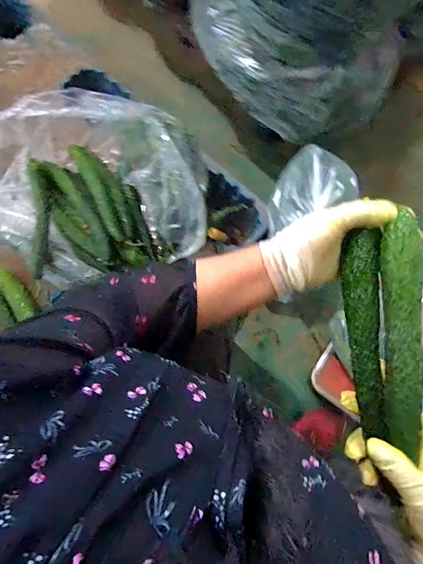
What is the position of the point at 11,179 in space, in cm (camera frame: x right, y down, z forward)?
(-48.9, -25.0, 77.3)

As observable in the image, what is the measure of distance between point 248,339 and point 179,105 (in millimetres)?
897

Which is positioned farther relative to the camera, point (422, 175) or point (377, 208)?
point (422, 175)

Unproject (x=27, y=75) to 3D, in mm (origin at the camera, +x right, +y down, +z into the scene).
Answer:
(-538, -606, 925)

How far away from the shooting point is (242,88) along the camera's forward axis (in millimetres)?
778

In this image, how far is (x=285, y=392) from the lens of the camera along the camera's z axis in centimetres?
83.4

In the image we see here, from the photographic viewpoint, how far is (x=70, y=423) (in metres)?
0.184

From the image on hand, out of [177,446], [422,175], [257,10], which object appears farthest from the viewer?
[422,175]

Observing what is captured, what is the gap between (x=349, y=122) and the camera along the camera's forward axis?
80.5cm

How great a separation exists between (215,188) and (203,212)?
13.9cm

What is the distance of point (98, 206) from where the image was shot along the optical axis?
0.750m

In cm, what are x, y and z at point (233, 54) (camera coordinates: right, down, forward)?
(5.0, -52.4, 72.8)

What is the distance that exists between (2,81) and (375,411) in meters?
1.213

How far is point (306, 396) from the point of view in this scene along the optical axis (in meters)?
0.814

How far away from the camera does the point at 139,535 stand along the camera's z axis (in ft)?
0.544

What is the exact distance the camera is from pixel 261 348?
2.832 feet

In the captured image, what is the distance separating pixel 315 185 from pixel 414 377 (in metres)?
0.536

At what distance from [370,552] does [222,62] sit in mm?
899

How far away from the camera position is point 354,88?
0.728 meters

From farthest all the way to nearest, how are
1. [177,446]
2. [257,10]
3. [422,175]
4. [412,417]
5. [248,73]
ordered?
[422,175] → [248,73] → [257,10] → [412,417] → [177,446]

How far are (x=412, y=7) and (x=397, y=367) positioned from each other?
2.504 ft

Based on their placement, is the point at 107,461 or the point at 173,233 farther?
the point at 173,233
